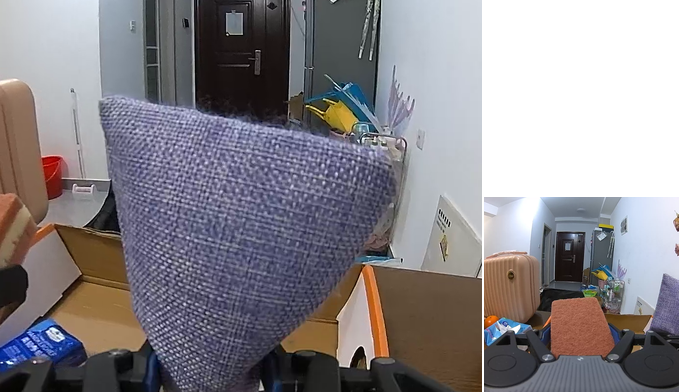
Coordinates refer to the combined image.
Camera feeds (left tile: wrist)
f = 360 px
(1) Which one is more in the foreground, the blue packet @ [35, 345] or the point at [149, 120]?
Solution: point at [149, 120]
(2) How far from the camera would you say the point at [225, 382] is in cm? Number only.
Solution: 9.4
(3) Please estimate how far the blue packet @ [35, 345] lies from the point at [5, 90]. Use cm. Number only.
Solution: 32.0
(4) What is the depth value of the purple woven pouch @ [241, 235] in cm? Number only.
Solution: 7.9
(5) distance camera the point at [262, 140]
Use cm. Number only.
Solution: 7.5
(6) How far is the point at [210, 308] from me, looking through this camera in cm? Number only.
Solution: 8.6
